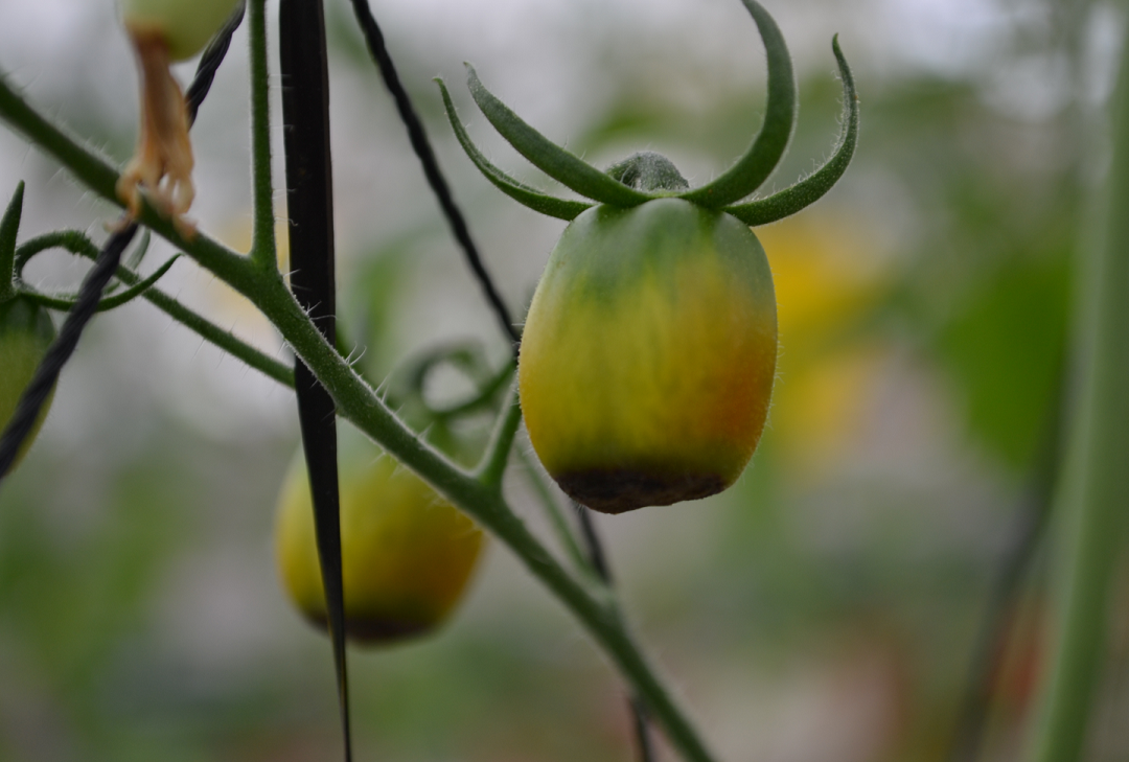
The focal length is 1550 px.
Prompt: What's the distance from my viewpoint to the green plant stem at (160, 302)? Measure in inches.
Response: 7.4 in from the camera.

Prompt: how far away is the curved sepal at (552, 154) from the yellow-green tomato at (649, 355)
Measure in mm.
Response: Around 26 mm, point to point.

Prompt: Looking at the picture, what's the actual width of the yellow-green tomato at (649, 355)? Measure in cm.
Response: Just about 2.7 cm.

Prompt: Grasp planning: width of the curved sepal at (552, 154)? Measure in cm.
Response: 0.3 cm or so.

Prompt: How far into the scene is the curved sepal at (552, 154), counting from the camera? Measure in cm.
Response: It's 17.3 cm away.

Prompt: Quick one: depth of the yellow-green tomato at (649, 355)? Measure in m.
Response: Somewhere near 0.167 m.

